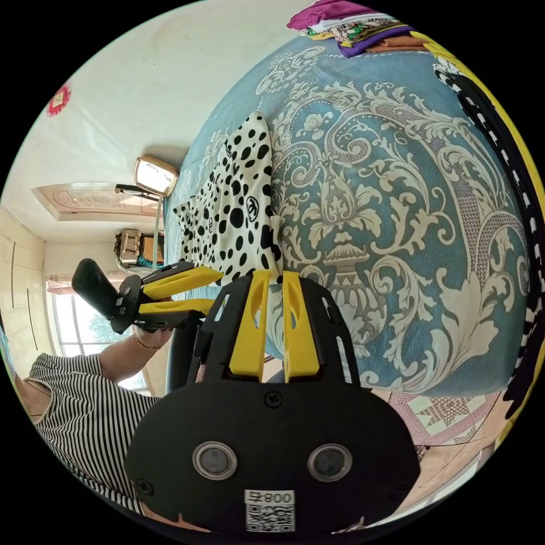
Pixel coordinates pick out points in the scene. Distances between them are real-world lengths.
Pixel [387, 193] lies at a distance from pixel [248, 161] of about 30.4 cm.
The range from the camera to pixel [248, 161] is 30.7 cm.
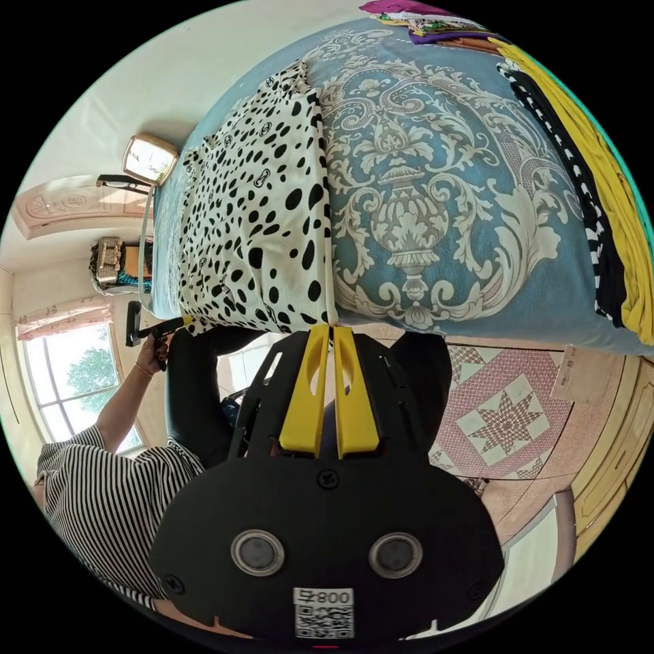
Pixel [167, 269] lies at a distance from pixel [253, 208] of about 91.1 cm.
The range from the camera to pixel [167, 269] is 81.2 cm.
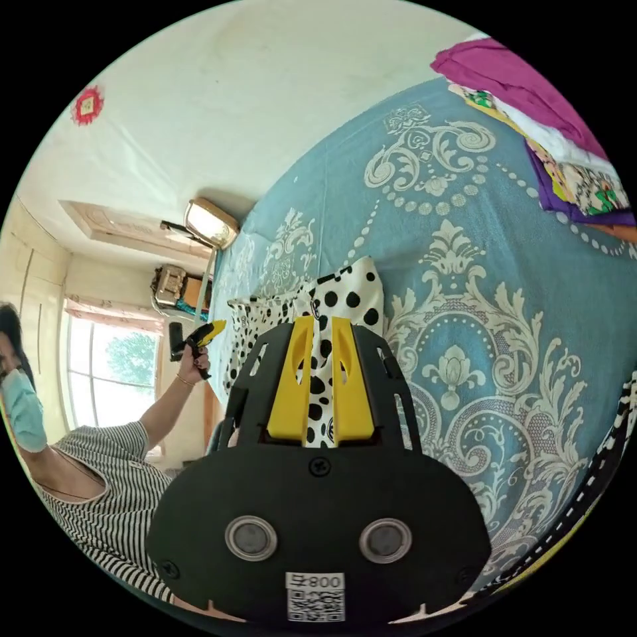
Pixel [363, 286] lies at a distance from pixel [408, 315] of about 8.4 cm.
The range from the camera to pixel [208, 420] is 375.9 cm.
